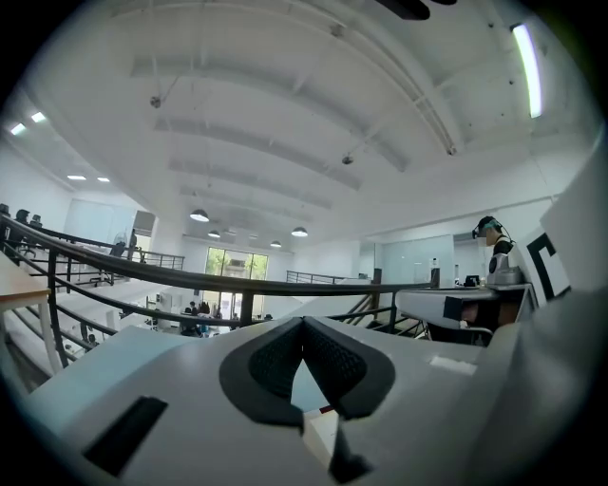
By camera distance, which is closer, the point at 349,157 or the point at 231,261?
the point at 349,157

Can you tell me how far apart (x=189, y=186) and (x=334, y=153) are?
5187 millimetres

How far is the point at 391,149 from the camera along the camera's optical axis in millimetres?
2697

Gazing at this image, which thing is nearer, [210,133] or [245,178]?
[210,133]

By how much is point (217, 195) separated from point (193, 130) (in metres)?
2.718

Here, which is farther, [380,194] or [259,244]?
[259,244]

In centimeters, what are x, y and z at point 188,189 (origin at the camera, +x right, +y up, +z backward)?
(-437.7, 203.6, -434.4)

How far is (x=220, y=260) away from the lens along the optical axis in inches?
251.14

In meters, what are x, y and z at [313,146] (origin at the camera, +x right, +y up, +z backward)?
(0.194, 2.351, -3.094)

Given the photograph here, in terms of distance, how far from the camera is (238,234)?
670.2 cm

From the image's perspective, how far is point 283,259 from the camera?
717.9cm

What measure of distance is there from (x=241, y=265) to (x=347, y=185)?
19.280 ft

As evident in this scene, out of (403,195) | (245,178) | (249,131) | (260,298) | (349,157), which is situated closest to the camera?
(349,157)

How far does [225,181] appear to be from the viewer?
14.178 ft

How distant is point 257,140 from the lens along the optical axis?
9.680ft

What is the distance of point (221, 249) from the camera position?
644.7 cm

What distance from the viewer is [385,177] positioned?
369.6 cm

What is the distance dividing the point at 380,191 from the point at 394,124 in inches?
87.99

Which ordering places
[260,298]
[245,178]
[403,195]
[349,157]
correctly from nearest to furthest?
[349,157], [403,195], [245,178], [260,298]

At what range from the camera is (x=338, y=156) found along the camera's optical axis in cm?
329.7

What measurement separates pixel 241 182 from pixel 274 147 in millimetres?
1733

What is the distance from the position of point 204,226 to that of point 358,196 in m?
7.008

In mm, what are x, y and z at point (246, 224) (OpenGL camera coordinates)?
(-2836, 916, -6642)
